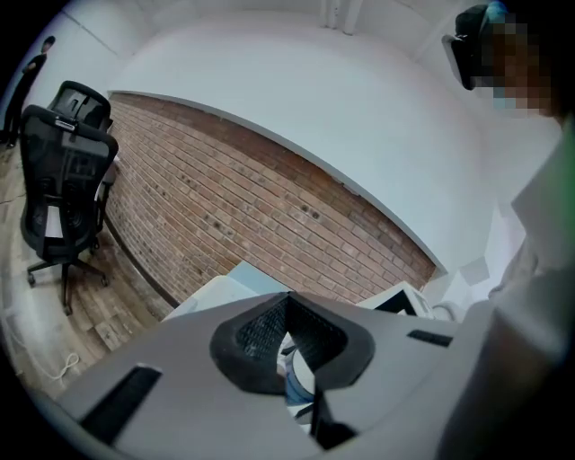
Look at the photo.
measured depth of the spot at pixel (339, 128) (inches):
21.7
distance between the spot at pixel (374, 211) and the spot at pixel (171, 205) (inches):
51.1
the spot at pixel (243, 251) distance from lens (inches):
29.8
the spot at pixel (374, 211) z distance from camera (inches):
28.1
distance the spot at pixel (177, 172) to the spot at pixel (391, 194) (inches):
50.7
lens-to-spot at pixel (177, 172) distance (inches):
28.9
Euclidean the spot at pixel (339, 128)–the spot at pixel (411, 252) (inches):
35.5
the spot at pixel (391, 194) depth value (inches):
22.4
